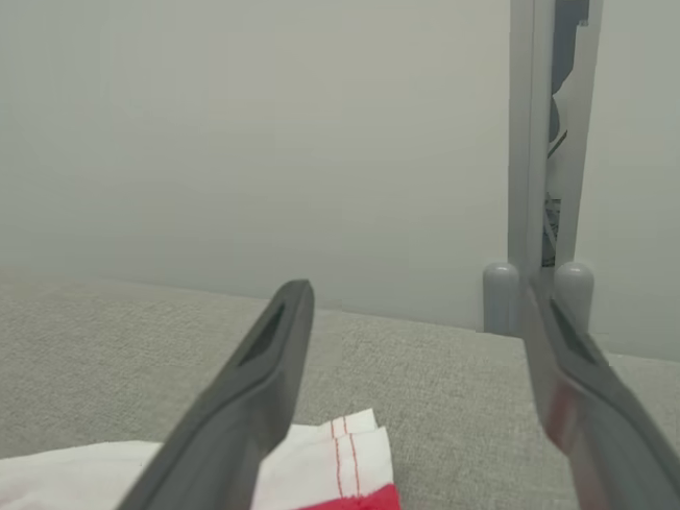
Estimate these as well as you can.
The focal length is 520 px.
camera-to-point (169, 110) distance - 60 centimeters
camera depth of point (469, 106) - 46 centimeters
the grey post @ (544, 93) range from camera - 43 centimeters
